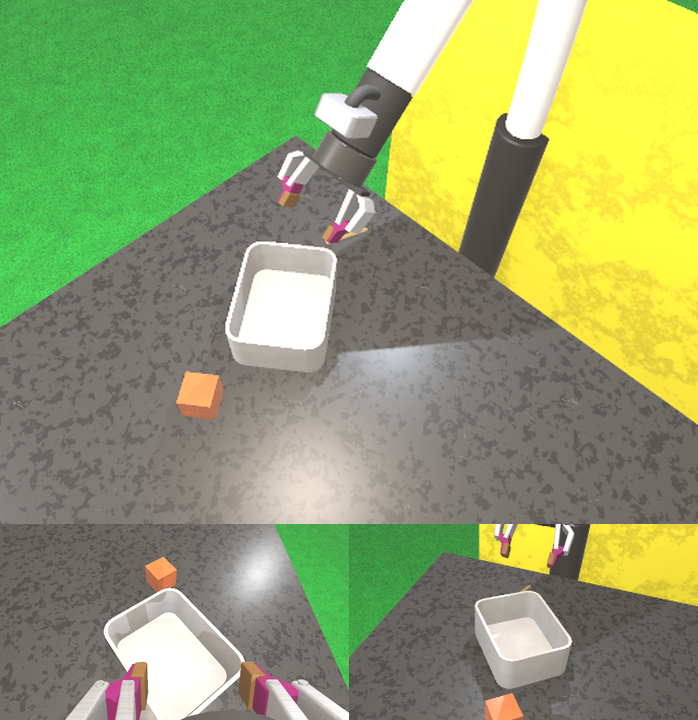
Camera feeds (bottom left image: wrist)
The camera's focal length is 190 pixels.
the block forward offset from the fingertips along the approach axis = 0.198 m
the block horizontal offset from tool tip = 0.029 m left
